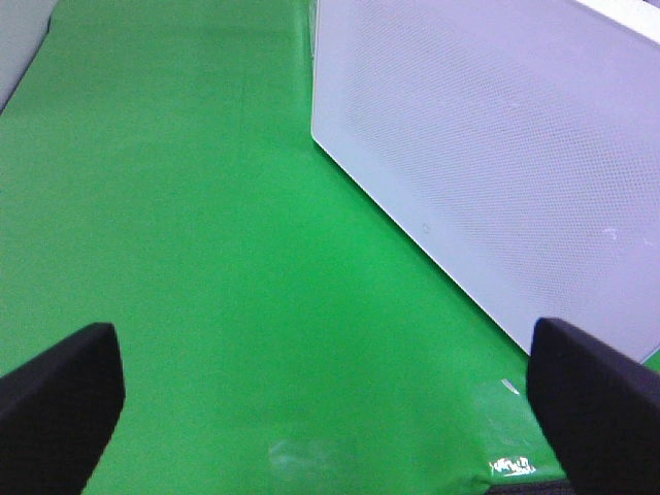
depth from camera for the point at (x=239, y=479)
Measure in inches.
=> Around 13.1 inches.
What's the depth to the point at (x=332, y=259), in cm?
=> Around 45.7 centimeters.
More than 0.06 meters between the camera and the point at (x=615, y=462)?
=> Yep.
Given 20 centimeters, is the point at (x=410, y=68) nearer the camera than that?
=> Nope.
